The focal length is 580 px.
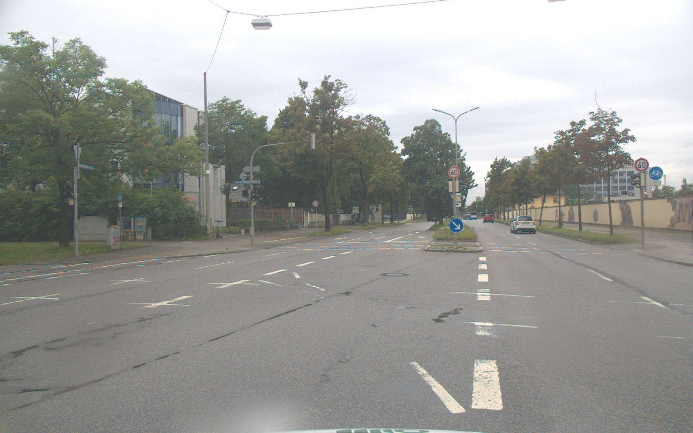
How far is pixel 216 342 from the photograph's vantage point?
7103 millimetres

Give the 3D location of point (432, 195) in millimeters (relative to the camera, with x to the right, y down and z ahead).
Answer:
(8119, -1734, 58881)

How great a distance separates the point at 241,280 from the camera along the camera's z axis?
14.7 m

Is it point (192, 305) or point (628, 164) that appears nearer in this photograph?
point (192, 305)

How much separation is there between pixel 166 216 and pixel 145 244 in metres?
5.46

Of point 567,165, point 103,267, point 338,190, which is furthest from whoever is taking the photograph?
point 338,190

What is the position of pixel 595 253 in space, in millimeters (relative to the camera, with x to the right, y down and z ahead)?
(9701, 1542, 23231)

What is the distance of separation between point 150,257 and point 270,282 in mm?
14221

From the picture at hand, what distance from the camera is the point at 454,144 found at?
6200 centimetres

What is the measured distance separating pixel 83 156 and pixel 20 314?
19191 mm

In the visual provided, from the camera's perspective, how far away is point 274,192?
69.9 metres

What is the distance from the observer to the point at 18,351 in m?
6.96

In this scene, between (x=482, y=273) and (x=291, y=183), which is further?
(x=291, y=183)

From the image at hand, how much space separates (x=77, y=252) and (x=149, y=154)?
5838 millimetres

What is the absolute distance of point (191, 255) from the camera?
89.0 ft

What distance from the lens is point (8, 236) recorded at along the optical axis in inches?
1623

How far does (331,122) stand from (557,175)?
19.6 metres

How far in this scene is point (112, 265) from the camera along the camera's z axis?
22895 millimetres

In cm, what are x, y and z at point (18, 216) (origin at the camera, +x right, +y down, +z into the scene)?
(-2323, 25, 4063)

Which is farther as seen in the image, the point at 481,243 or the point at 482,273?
the point at 481,243

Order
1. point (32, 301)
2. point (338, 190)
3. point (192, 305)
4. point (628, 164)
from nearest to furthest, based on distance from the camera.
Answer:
point (192, 305), point (32, 301), point (628, 164), point (338, 190)

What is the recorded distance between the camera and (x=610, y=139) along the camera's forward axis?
99.7 feet

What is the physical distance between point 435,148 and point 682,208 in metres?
27.4
